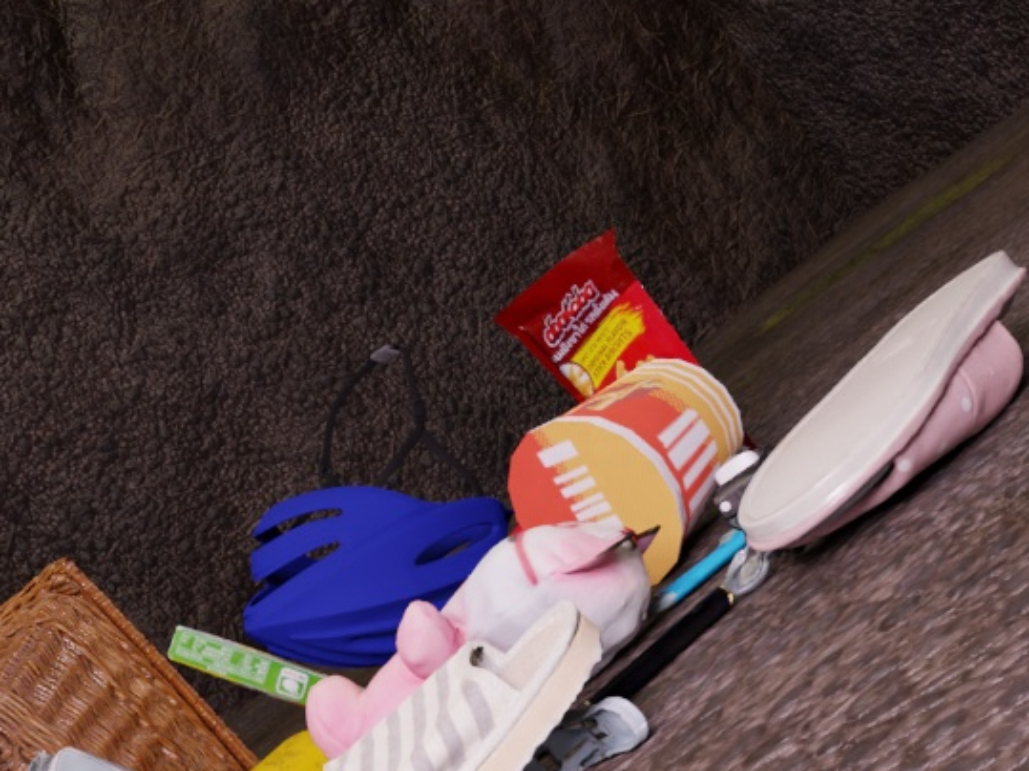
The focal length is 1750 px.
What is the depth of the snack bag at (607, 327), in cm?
133.0
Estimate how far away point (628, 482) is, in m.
1.085
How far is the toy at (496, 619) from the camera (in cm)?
96.8
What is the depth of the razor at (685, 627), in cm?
86.9
